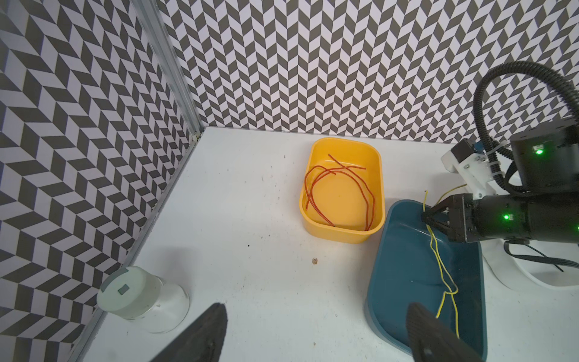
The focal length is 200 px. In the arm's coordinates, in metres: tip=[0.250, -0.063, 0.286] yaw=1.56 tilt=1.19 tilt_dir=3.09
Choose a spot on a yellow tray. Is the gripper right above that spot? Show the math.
Yellow tray: pixel (340, 202)
Going straight down, the gripper lands: below the picture
Offset right in the picture ≈ 0.104 m
Offset up in the picture ≈ 0.291 m
Picture right, in the arm's axes = (cos(yaw), sin(yaw)) = (cos(1.56), sin(1.56)) = (0.011, 1.000)
Picture up, in the arm's axes = (-sin(yaw), cos(yaw)) = (-1.000, 0.011)
Move = offset right × picture right + offset up × picture up = 0.104 × (0.011, 1.000) + 0.291 × (-1.000, 0.011) = (-0.290, 0.107) m
Target = tip + move = (0.250, -0.063) + (-0.290, 0.107) = (-0.040, 0.044) m
Length of the move = √((-0.290)² + 0.107²) = 0.309 m
Lined up (within 0.02 m)? 0.309 ≥ 0.02, so no
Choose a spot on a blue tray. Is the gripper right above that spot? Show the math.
Blue tray: pixel (405, 281)
Going straight down, the gripper lands: below the picture
Offset right in the picture ≈ 0.207 m
Offset up in the picture ≈ 0.119 m
Picture right, in the arm's axes = (cos(yaw), sin(yaw)) = (cos(1.56), sin(1.56)) = (0.011, 1.000)
Picture up, in the arm's axes = (-sin(yaw), cos(yaw)) = (-1.000, 0.011)
Move = offset right × picture right + offset up × picture up = 0.207 × (0.011, 1.000) + 0.119 × (-1.000, 0.011) = (-0.117, 0.208) m
Target = tip + move = (0.250, -0.063) + (-0.117, 0.208) = (0.133, 0.145) m
Length of the move = √((-0.117)² + 0.208²) = 0.239 m
Lined up (within 0.02 m)? 0.239 ≥ 0.02, so no
